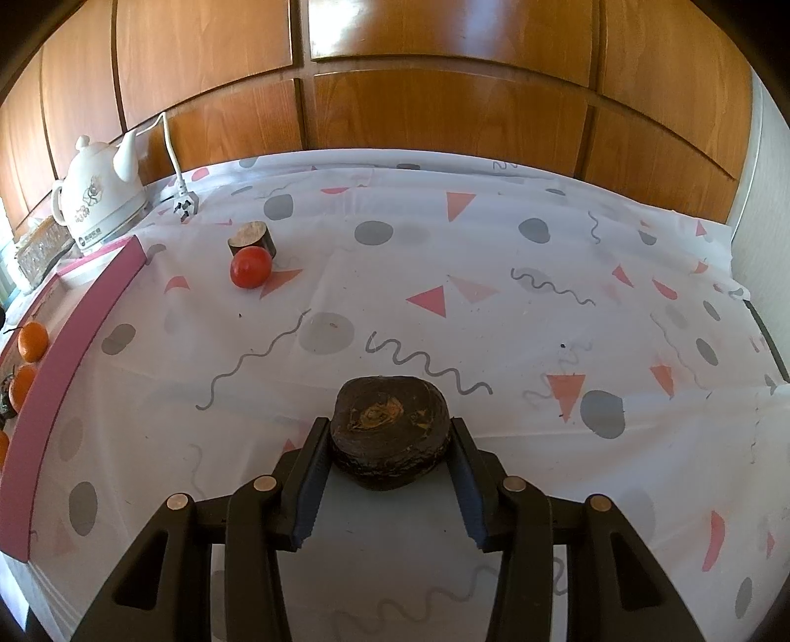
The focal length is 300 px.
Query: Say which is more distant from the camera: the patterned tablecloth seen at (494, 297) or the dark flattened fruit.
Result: The patterned tablecloth.
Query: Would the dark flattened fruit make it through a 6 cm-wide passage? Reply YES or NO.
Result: YES.
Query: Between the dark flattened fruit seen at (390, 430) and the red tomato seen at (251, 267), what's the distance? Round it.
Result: Approx. 14 cm.
